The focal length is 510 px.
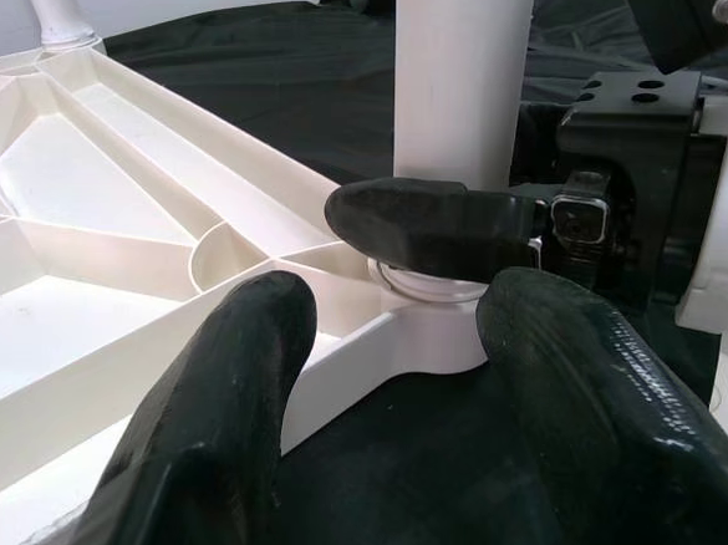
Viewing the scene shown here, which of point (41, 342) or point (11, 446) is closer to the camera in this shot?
point (11, 446)

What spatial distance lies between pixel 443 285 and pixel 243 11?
545 mm

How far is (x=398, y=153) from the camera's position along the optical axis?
5.80 inches

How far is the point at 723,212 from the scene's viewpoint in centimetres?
10.8

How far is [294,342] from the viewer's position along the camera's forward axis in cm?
9.1

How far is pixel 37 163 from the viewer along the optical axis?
302 mm

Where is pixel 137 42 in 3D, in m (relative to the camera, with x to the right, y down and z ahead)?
(-0.223, -0.226, 0.487)

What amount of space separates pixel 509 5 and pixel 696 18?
3.9 centimetres

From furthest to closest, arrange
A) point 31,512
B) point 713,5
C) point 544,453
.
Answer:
point 31,512 → point 713,5 → point 544,453

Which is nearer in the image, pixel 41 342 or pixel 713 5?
pixel 713 5

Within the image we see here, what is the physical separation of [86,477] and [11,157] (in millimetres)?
260

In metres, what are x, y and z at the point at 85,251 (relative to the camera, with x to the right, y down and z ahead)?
(-0.109, -0.008, 0.194)

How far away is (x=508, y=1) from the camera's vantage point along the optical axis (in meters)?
0.118

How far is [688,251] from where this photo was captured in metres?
0.119

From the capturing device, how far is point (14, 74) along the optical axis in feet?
1.251

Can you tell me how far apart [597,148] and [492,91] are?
0.030 metres

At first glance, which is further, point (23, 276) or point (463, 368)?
point (23, 276)

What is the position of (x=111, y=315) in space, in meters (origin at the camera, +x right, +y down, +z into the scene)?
(-0.098, 0.017, 0.194)

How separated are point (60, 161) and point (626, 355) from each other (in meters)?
0.335

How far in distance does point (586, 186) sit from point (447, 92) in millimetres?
42

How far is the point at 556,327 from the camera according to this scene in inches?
2.86

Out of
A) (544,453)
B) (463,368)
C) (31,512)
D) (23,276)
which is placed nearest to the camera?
(544,453)

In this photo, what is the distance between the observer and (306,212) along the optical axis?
22.7 centimetres
